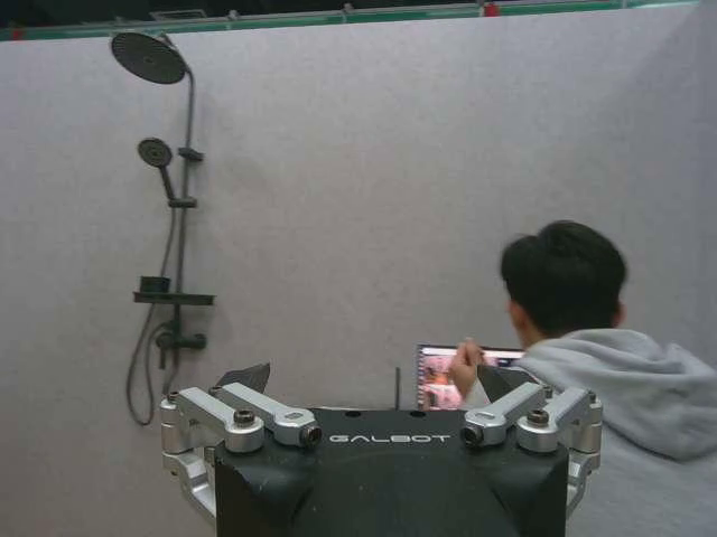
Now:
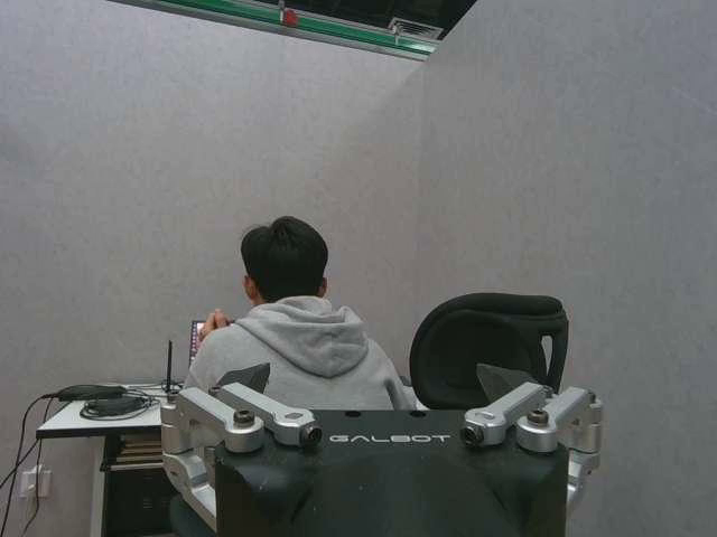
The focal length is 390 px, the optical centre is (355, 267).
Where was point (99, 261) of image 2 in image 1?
[324, 280]
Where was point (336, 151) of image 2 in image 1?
[577, 140]
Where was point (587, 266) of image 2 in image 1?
out of view
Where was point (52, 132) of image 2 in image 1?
[283, 159]
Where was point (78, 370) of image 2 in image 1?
[308, 389]
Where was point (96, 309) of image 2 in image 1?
[322, 329]
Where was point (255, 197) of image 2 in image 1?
[479, 204]
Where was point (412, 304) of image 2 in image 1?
[699, 334]
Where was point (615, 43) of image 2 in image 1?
out of view
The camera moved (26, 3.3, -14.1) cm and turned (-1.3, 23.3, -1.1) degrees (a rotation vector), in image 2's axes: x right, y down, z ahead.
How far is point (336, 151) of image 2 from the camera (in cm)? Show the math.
In image 1: (577, 140)
Lens distortion: small
Without the rotation = (577, 140) rotated by (1.3, -23.3, 1.1) degrees = (401, 149)
Disparity in x = 401 - 336 = 65 px
Pixels from centre = 401 - 355 = 46 px
Depth = (focal length * move right - pixels from centre * move ahead) / disparity = (390 * 26 - 46 * (-14.1)) / 65 = (10140 - (-648.6)) / 65 = 10788.6 / 65 = 166.0 cm
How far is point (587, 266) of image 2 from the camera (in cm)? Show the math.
In image 1: out of view, so can't triangulate
Estimated depth ≈ 85.9 cm
